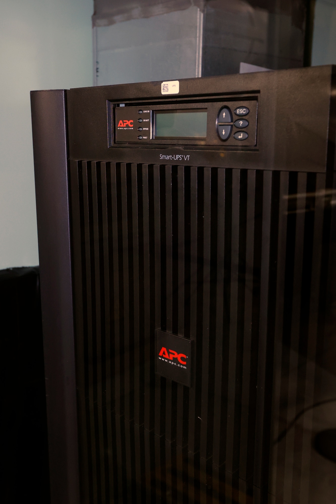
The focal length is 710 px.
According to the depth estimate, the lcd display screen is 81.9 cm from the camera.
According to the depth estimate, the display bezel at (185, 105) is 80.4 cm from the camera.
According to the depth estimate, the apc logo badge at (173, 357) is 83.7 cm from the camera.
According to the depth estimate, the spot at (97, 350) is 93.1 cm from the camera.
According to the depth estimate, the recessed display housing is 81.3 cm from the camera.
